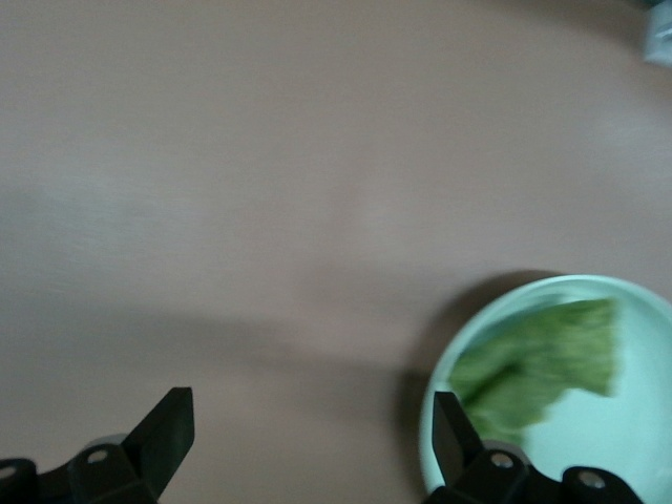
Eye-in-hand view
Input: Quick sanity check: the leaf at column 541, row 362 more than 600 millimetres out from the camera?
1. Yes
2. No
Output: 2.
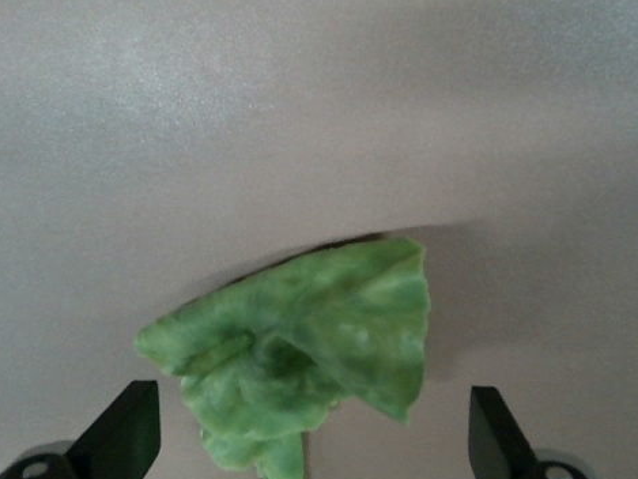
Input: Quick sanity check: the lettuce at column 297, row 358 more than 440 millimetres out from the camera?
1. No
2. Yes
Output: 1.
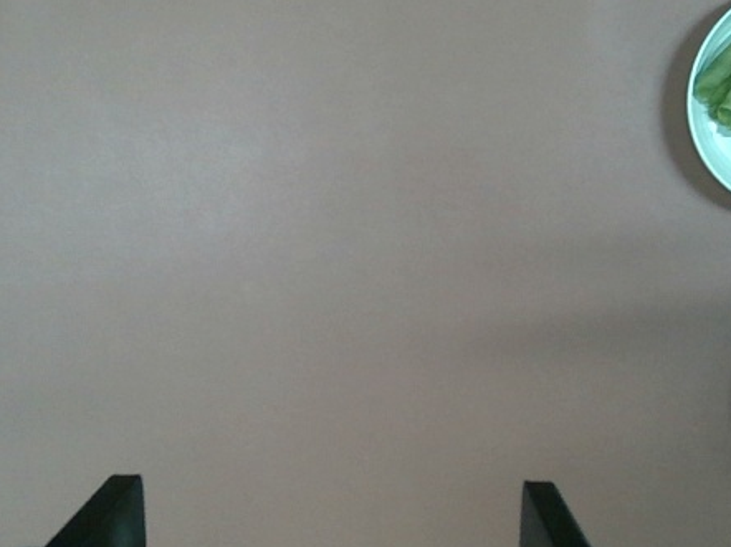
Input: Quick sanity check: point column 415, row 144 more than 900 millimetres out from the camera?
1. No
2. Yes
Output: 1.
